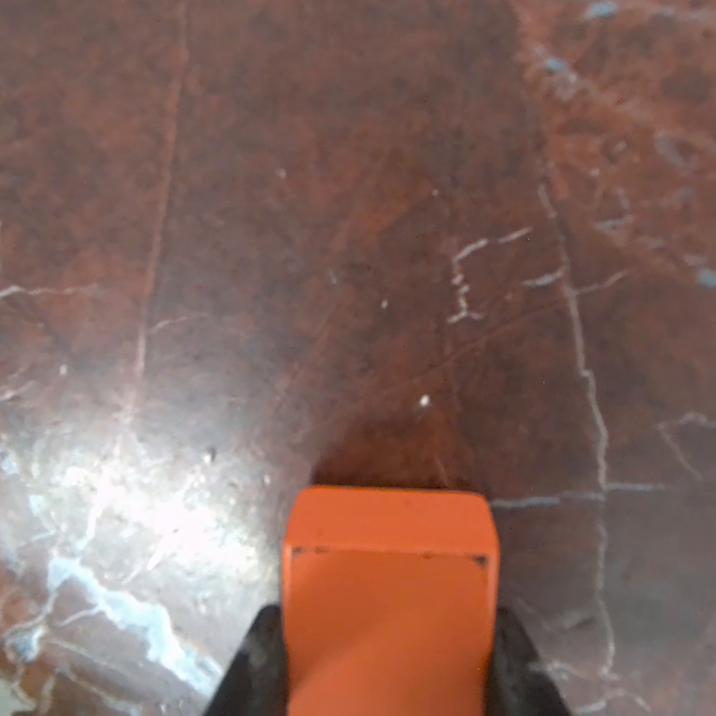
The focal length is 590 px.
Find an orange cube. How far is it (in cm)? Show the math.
Pixel: (391, 557)
Opposite edges: (282, 611), (494, 620)
Size in pixels = √((494 − 282)² + (620 − 611)²) = 212 px
True size ≈ 2.9 cm
Distance = focal length × true size ÷ size in pixels = 590 × 2.9 ÷ 212 = 8.1 cm
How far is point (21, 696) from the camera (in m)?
0.11
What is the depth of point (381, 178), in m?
0.09
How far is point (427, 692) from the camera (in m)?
0.08
